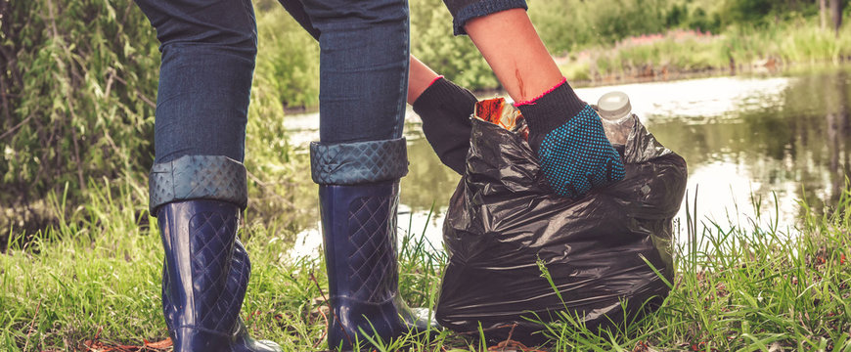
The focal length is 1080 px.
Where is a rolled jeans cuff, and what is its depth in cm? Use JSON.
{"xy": [198, 181], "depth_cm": 156.0}
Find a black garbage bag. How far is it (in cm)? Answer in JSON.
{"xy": [555, 239], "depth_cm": 164.2}
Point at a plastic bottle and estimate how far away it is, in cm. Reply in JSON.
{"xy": [615, 116], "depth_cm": 176.9}
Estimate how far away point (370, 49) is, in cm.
158.0
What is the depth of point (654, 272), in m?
1.661
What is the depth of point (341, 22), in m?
1.578
